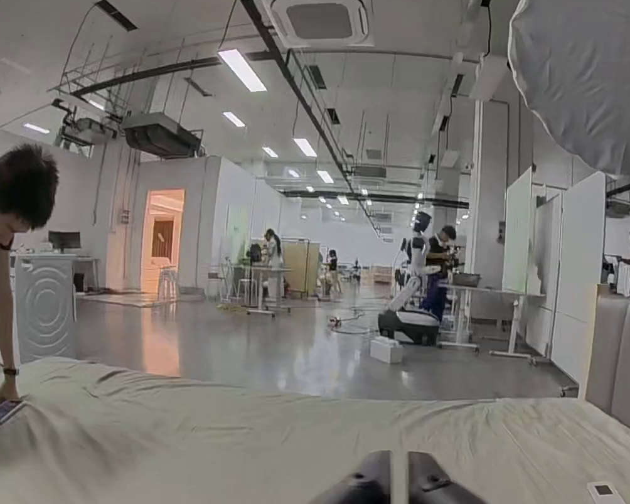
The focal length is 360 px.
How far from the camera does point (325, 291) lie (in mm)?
6968

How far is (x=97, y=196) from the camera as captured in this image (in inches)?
275.58

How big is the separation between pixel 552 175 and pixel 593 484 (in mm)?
7079

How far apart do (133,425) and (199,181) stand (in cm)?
725.1

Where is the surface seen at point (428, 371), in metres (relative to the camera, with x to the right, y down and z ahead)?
(0.956, 1.025, 2.813)

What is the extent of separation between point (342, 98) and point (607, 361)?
299.73 inches

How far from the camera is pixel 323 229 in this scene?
7283 mm

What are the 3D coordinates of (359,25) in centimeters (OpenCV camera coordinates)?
(30.8, -228.1, 315.1)

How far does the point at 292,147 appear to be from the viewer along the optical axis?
7.842 meters

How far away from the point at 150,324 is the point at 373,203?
15.515 ft

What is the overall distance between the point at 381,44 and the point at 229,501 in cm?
682.4

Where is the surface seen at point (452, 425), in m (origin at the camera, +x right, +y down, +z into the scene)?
(0.323, 0.422, 0.746)

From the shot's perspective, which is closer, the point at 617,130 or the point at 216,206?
the point at 617,130

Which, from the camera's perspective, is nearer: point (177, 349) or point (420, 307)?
point (177, 349)

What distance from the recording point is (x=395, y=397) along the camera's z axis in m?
2.198

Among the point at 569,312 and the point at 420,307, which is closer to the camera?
the point at 569,312

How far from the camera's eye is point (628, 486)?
0.366m

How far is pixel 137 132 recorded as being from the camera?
6464 millimetres

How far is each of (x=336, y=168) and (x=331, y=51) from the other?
247.1 centimetres

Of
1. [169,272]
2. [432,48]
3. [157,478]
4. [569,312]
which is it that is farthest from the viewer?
[169,272]

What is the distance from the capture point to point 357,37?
11.075 ft

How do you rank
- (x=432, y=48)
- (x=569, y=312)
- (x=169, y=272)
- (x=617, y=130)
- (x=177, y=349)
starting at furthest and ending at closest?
(x=169, y=272)
(x=432, y=48)
(x=177, y=349)
(x=569, y=312)
(x=617, y=130)

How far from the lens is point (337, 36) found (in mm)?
3396
